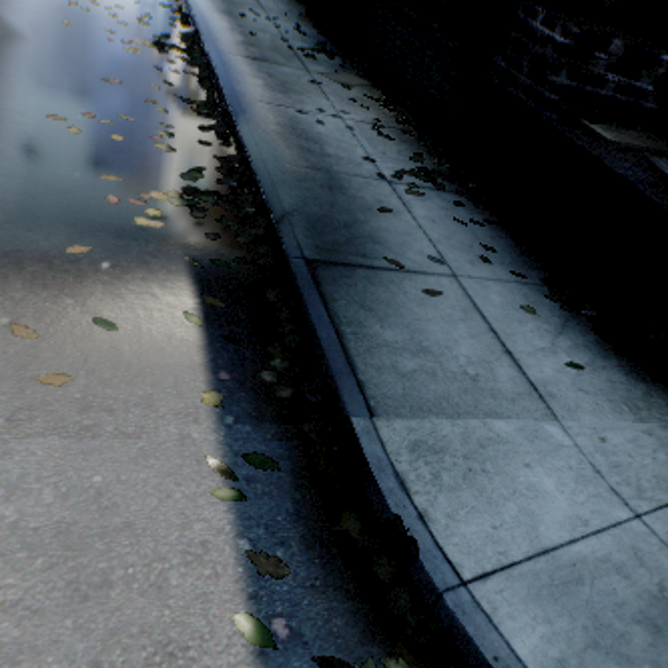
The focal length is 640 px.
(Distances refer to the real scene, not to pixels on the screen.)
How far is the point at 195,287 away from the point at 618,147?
15.0 ft

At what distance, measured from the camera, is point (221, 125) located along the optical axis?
7.47m

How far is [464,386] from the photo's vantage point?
421cm

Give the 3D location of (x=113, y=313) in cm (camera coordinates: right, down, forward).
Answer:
(-143, -11, 417)

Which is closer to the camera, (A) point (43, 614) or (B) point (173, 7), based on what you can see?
(A) point (43, 614)

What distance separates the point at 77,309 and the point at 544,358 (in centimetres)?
330

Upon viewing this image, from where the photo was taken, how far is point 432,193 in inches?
276

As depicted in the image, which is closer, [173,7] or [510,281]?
[510,281]

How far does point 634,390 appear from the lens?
4.77 m

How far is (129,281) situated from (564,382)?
3.16 metres

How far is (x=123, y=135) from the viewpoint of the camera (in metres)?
6.57

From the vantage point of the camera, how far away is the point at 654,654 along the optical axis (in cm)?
284

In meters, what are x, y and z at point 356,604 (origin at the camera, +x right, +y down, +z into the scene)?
(0.10, 1.26, 2.87)

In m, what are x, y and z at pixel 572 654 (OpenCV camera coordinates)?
(1.05, 1.42, 2.73)

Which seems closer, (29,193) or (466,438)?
(466,438)

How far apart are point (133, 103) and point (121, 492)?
559 centimetres

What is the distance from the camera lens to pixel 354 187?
21.5 ft

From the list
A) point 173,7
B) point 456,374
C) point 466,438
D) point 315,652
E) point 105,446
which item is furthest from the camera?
point 173,7

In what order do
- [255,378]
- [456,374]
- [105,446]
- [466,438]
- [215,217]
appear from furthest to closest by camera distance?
[215,217]
[456,374]
[255,378]
[466,438]
[105,446]

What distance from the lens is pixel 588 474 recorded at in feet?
12.5

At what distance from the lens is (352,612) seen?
2834 millimetres

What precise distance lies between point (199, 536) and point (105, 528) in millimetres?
427

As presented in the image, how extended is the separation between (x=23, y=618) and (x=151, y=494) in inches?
31.6
